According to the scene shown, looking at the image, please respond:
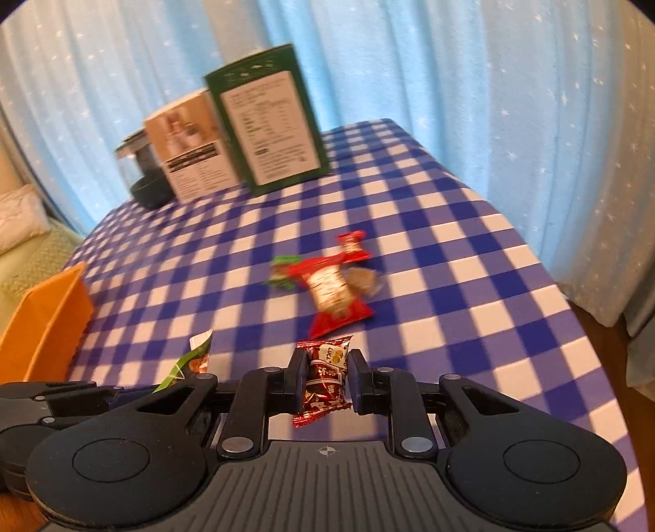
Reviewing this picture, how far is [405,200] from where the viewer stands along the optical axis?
1.094ft

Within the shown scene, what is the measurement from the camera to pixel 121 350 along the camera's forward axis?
0.284 m

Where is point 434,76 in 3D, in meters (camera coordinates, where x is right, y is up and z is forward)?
(0.244, 0.473, 0.552)

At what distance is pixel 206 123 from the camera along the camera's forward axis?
428 millimetres

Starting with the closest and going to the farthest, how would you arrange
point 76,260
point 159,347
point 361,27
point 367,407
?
1. point 367,407
2. point 159,347
3. point 361,27
4. point 76,260

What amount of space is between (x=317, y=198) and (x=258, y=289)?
15.7 centimetres

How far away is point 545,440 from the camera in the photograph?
0.049m

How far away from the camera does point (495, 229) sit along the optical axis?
0.886 feet

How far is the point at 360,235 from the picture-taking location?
0.296 metres

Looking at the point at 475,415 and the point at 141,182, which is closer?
the point at 475,415

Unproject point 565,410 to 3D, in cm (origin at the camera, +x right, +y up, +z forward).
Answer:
(15.2, -8.1, 13.8)

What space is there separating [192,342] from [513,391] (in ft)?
0.886

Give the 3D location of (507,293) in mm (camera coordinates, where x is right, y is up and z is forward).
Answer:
(145, -8, 216)

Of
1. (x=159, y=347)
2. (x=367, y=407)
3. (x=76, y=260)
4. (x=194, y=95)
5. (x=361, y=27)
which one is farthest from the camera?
(x=76, y=260)

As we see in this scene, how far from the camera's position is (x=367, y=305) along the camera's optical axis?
0.810 ft

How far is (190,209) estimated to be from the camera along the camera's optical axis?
0.493 meters

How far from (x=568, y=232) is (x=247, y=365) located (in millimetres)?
1001

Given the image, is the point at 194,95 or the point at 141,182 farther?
the point at 141,182

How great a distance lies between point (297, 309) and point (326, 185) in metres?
0.214

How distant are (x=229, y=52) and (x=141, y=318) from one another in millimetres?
567

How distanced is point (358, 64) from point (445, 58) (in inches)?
7.74

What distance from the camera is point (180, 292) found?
1.067 ft

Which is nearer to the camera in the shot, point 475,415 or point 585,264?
point 475,415
